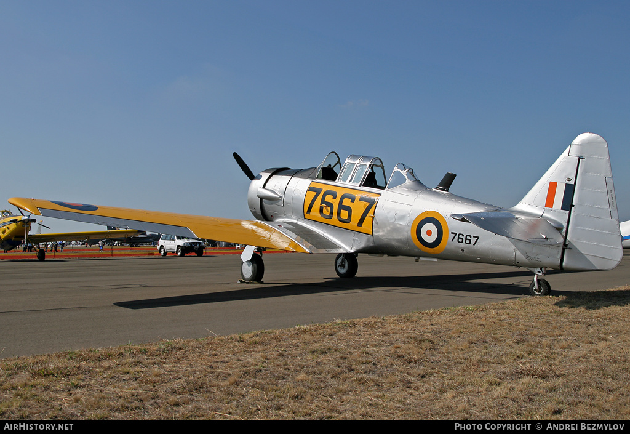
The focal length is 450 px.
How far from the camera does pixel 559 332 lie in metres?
5.30

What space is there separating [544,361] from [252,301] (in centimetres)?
542

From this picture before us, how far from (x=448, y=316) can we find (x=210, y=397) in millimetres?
4204

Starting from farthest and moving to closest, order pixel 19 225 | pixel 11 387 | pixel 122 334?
pixel 19 225 → pixel 122 334 → pixel 11 387

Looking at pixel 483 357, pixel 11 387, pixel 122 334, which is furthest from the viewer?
pixel 122 334

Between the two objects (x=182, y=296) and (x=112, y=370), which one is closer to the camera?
(x=112, y=370)

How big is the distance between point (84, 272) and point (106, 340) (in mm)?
12351

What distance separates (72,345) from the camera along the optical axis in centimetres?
486

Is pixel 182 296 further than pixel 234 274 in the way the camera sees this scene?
No

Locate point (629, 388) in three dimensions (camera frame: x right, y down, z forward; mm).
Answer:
(2352, 1278, 3365)

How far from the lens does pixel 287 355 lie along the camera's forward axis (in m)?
4.30

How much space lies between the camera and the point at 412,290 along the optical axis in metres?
10.3

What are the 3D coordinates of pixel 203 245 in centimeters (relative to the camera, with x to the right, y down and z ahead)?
(-881, 228, 3550)

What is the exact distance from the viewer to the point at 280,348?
15.0 ft

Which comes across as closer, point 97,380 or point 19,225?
point 97,380

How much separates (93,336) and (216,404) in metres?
3.02

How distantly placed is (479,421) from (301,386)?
1282 millimetres

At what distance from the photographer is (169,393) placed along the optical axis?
3.25 meters

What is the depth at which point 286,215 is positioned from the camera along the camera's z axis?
42.5 feet

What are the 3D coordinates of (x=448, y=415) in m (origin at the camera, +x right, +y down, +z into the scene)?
(0.87, 1.28, 2.92)

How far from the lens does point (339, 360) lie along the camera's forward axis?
413cm

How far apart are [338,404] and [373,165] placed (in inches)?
358

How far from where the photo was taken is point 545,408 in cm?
300
